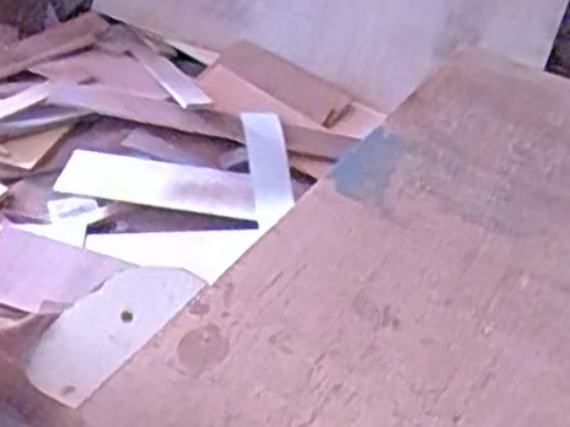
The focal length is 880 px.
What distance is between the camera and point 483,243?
2.605ft

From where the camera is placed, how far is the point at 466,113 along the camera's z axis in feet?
3.125

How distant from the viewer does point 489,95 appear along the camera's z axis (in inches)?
38.39

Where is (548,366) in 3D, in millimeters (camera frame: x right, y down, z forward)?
(208, 121, 705)

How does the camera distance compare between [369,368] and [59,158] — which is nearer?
[369,368]

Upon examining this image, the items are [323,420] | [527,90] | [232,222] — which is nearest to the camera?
[323,420]

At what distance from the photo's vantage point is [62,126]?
1865 millimetres

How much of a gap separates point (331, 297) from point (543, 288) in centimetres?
18.6

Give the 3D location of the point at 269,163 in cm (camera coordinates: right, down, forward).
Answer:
(-3.1, -10.1, 177.5)

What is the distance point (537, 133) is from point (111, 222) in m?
1.039

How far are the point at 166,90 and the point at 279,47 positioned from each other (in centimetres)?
36.5

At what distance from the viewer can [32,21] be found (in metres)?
2.174

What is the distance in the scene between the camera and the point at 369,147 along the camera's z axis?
0.893 m

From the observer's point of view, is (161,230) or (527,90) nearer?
(527,90)

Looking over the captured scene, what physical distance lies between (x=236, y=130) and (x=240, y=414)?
3.880ft

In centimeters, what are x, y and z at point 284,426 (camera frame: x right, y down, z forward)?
(-0.1, 15.4, 63.8)

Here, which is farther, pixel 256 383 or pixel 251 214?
pixel 251 214

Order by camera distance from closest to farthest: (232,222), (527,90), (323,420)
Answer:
(323,420), (527,90), (232,222)

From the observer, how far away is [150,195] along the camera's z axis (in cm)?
177.2

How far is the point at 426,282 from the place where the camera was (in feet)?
2.455

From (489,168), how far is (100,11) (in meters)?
1.561

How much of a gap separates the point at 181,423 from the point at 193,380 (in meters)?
0.039

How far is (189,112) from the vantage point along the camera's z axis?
1.804 metres
